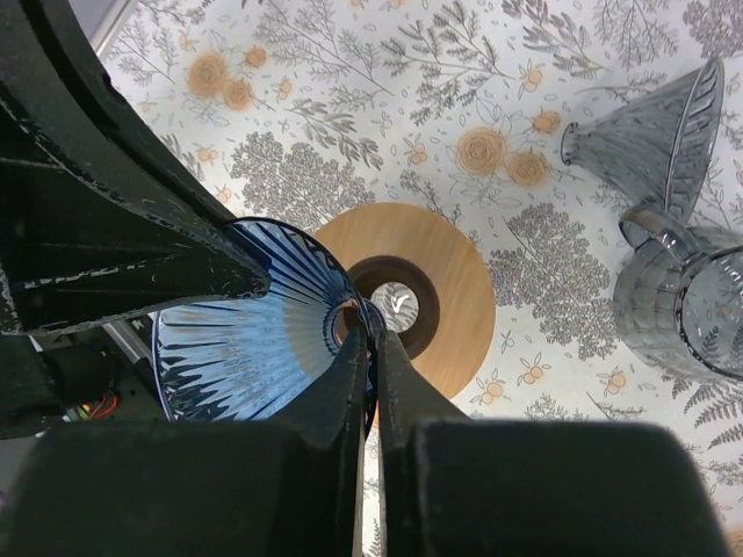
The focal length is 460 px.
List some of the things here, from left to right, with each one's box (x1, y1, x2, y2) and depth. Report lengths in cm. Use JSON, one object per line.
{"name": "round wooden stand", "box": [316, 203, 496, 398], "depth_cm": 24.3}
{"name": "clear glass mug", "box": [613, 207, 743, 381], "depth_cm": 26.1}

